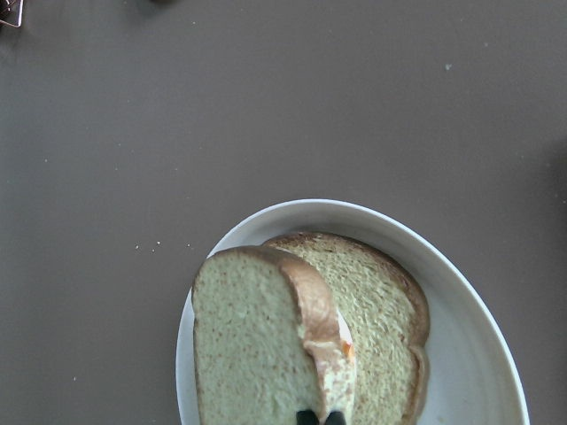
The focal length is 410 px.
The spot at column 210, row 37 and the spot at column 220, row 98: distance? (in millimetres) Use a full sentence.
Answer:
The estimated distance from the spot at column 220, row 98 to the spot at column 210, row 37 is 52 millimetres.
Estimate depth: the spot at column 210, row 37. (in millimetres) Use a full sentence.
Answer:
The spot at column 210, row 37 appears at a camera distance of 315 millimetres.
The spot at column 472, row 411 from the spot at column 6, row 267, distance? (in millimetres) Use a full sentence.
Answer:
Between the spot at column 472, row 411 and the spot at column 6, row 267, the distance is 518 millimetres.
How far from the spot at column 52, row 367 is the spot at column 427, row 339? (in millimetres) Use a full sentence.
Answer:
The estimated distance from the spot at column 52, row 367 to the spot at column 427, row 339 is 379 millimetres.
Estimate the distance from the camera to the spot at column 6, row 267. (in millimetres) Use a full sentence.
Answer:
Along the camera's viewing axis, the spot at column 6, row 267 is 488 millimetres out.
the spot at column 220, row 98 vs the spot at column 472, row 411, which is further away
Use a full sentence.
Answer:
Of the spot at column 220, row 98 and the spot at column 472, row 411, the one sitting further away is the spot at column 220, row 98.
